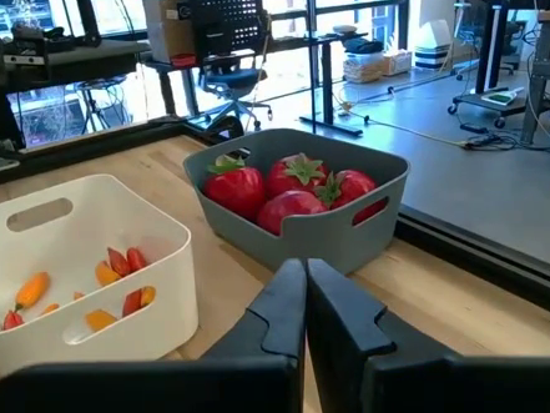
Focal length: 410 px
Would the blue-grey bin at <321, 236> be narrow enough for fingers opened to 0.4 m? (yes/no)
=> yes
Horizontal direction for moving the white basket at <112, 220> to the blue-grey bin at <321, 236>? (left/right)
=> right
